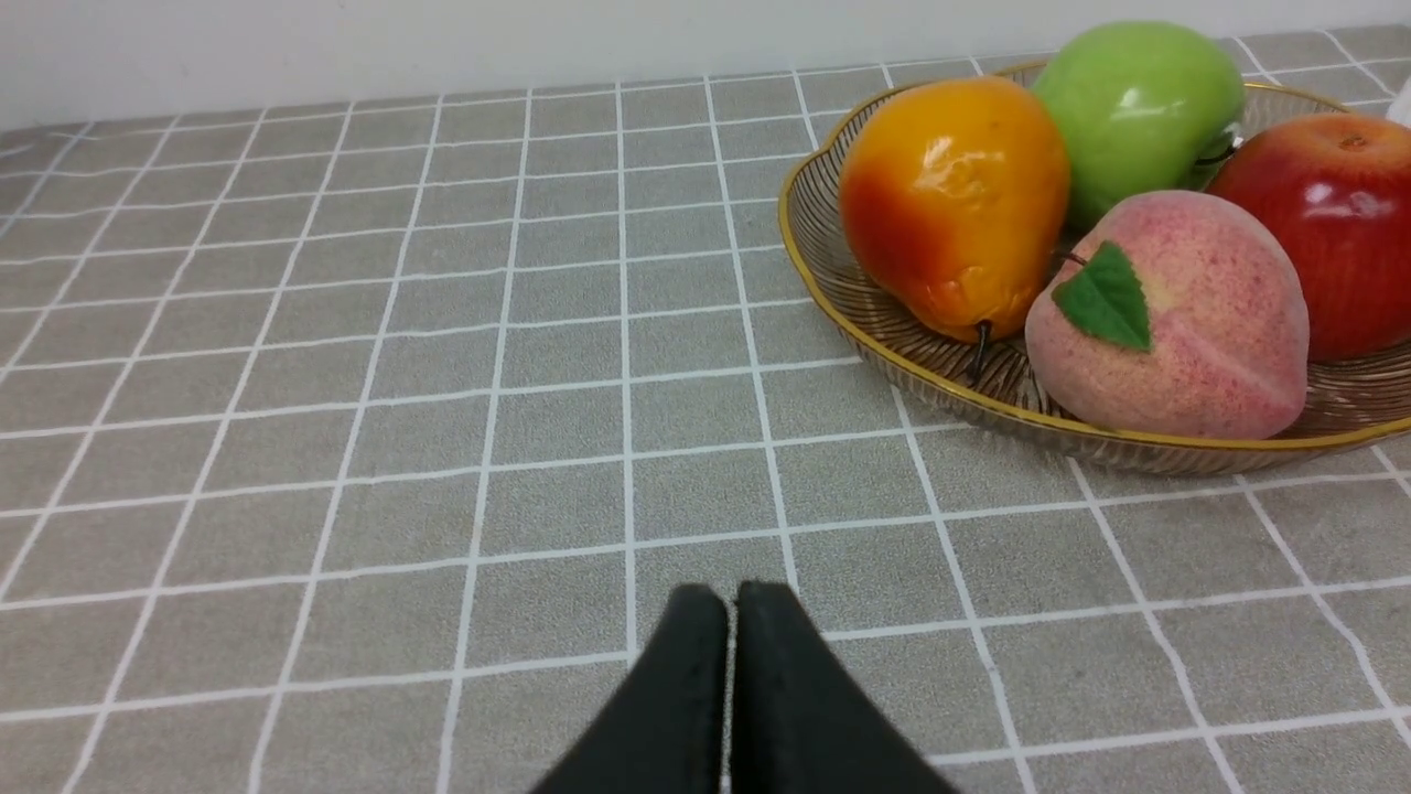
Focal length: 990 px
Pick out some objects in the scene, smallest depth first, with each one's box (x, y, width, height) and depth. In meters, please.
1. pink peach: [1025, 190, 285, 250]; 0.269 m
2. red apple: [1207, 112, 204, 250]; 0.307 m
3. brown woven basket: [778, 84, 633, 392]; 0.323 m
4. orange yellow fruit: [839, 76, 231, 267]; 0.328 m
5. green apple: [1032, 20, 213, 212]; 0.354 m

